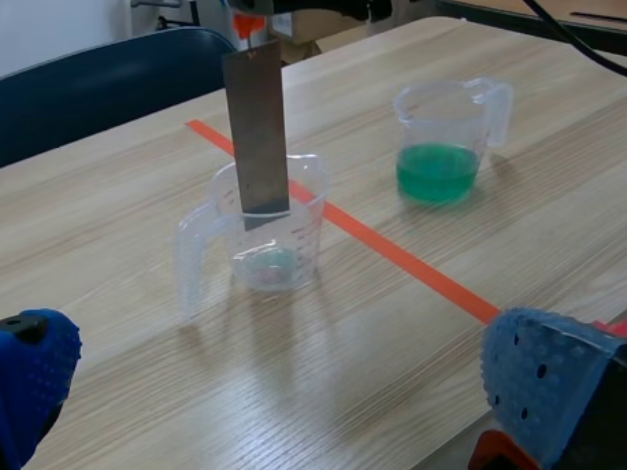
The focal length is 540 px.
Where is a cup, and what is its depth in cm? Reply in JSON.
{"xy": [271, 250], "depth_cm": 41.2}
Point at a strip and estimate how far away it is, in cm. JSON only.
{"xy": [400, 256], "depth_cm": 46.3}
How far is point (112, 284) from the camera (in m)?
0.480
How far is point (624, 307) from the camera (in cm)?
39.6
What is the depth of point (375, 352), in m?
0.389
